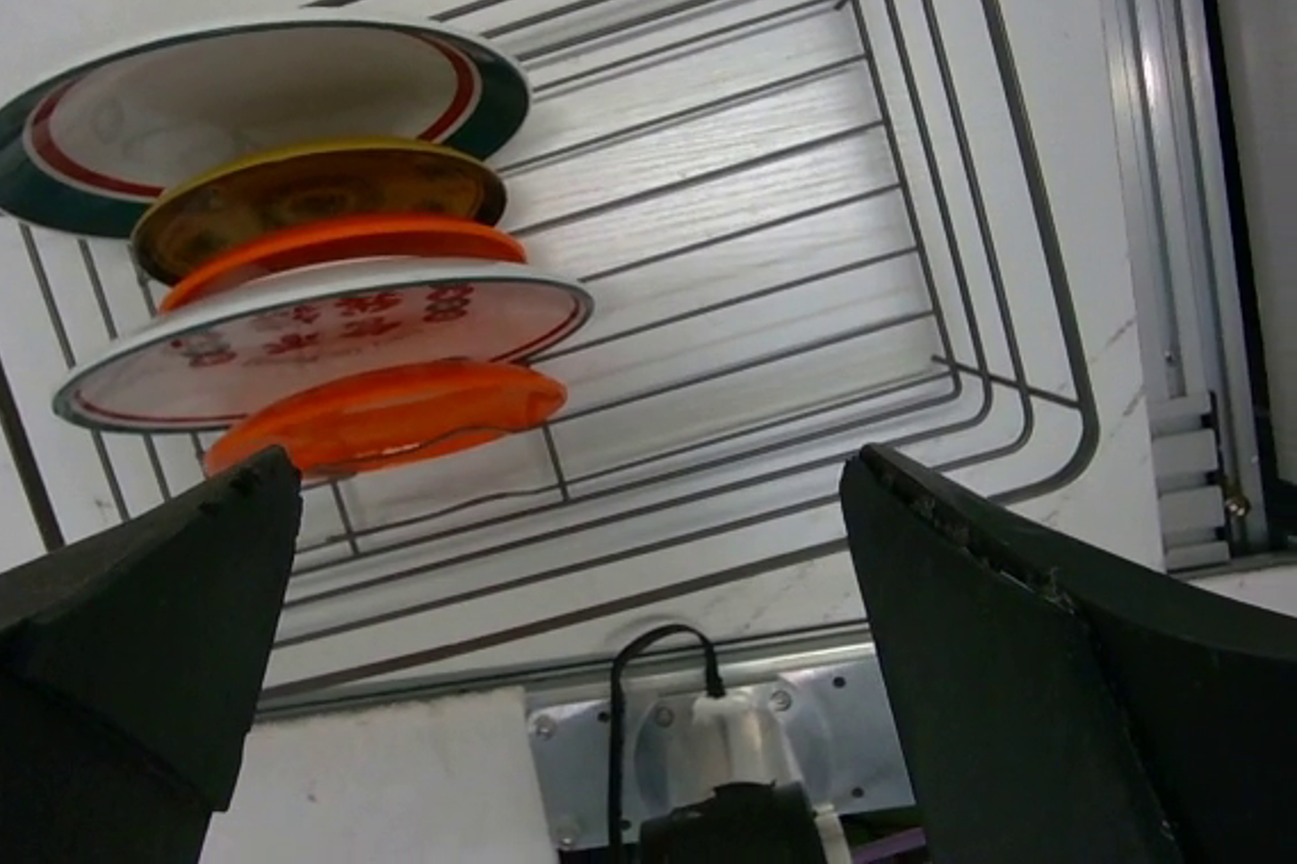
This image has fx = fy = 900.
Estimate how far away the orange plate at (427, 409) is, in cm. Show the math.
Real size ≈ 13.6 cm
Opposite edges: (208, 454), (559, 383)
Size in pixels = √((559 - 208)² + (454 - 383)²) = 358 px
Depth = focal length · real size / size in pixels = 900 · 13.6 / 358 = 34.2 cm
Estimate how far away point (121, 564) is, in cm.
9.4
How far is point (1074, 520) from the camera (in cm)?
43.6
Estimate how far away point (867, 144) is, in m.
0.423
